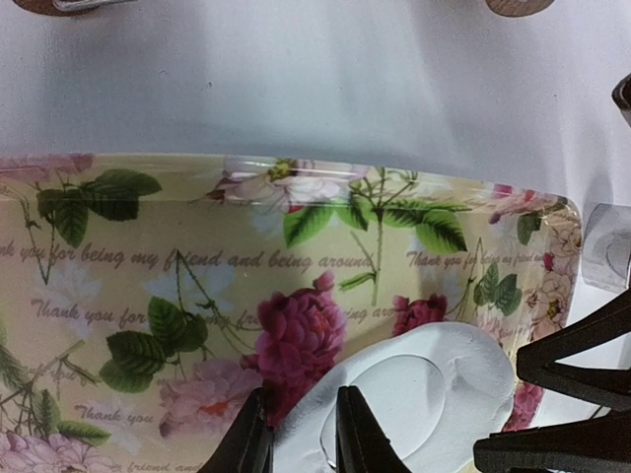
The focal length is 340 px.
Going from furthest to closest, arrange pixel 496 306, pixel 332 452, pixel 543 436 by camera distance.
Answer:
pixel 496 306
pixel 332 452
pixel 543 436

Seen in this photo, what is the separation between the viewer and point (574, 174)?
0.143m

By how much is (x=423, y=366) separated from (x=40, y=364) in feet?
0.418

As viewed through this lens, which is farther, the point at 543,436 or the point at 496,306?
the point at 496,306

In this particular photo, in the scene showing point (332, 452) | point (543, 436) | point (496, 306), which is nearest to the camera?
point (543, 436)

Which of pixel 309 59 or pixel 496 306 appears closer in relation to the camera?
pixel 309 59

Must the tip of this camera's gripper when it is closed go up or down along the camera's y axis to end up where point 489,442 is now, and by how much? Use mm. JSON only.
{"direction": "down", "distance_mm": 18}

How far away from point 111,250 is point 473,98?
0.133 meters

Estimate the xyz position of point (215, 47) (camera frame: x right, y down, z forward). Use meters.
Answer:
(-0.026, -0.051, 0.082)

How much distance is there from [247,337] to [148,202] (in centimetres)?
4.7

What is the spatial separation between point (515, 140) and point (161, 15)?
0.141 metres

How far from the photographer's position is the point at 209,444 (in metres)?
0.093

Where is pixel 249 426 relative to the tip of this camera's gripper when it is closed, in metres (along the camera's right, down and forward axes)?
(-0.014, -0.005, -0.024)

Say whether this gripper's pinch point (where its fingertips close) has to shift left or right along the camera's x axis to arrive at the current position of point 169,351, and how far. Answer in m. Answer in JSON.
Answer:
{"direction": "left", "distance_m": 0.039}

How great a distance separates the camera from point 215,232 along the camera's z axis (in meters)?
0.087

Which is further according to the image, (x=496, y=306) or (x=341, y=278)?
(x=496, y=306)

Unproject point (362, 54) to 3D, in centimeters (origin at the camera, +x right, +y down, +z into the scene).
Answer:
(1.8, -5.6, 9.6)

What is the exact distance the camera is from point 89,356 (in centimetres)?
7.8

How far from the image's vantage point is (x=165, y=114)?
81 millimetres

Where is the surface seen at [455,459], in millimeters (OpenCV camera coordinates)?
(65, 101, 115)

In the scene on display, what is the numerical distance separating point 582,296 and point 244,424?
0.705 feet

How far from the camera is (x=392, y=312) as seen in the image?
0.108 m

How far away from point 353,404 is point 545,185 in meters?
0.135

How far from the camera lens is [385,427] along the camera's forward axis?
0.109 m

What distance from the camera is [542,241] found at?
0.134 meters

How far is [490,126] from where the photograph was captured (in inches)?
4.59

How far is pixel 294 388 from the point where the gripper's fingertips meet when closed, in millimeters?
7
